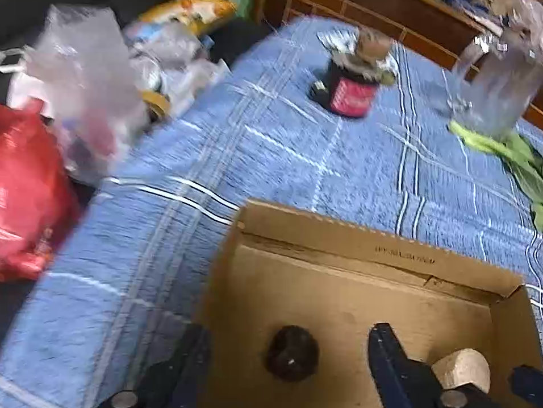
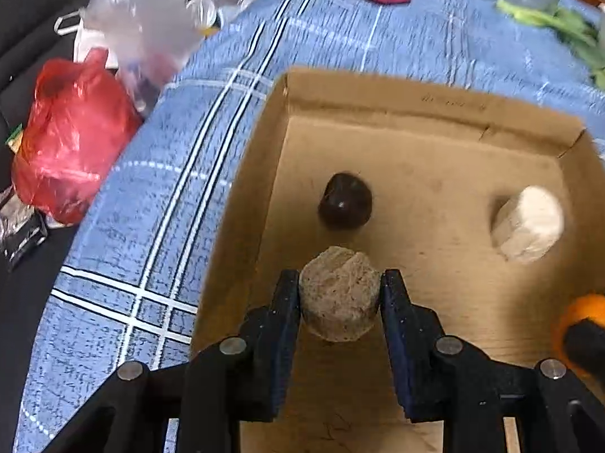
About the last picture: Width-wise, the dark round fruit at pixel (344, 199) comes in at 1.0 inches.
